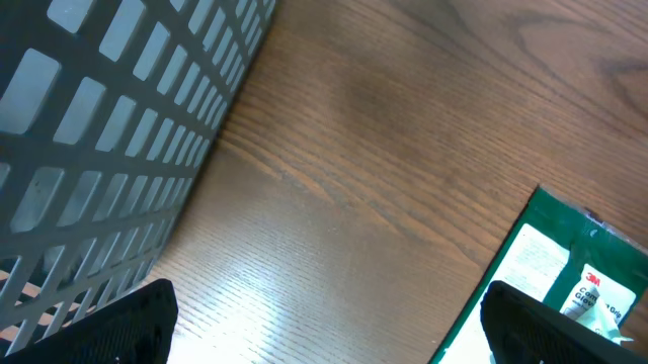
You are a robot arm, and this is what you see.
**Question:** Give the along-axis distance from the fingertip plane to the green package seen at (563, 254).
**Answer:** 18.9 centimeters.

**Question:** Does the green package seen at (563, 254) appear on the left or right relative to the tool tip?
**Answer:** Right.

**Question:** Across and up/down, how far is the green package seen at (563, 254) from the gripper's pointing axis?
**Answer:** Right by 23.6 centimeters; down by 13.4 centimeters.

